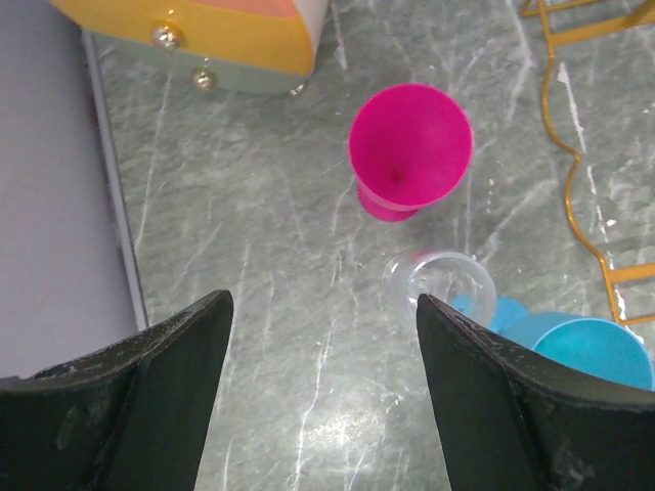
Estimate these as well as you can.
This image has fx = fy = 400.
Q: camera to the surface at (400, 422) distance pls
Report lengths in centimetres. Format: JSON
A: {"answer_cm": 42.8}
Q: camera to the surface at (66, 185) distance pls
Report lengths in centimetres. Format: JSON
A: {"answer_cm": 42.1}
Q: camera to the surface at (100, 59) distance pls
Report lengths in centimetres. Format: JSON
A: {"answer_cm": 46.4}
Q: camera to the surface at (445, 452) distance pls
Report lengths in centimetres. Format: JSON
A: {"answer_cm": 11.7}
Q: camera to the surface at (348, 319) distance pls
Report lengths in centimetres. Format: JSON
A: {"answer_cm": 43.4}
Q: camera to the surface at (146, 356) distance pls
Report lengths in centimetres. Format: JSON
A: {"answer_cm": 8.9}
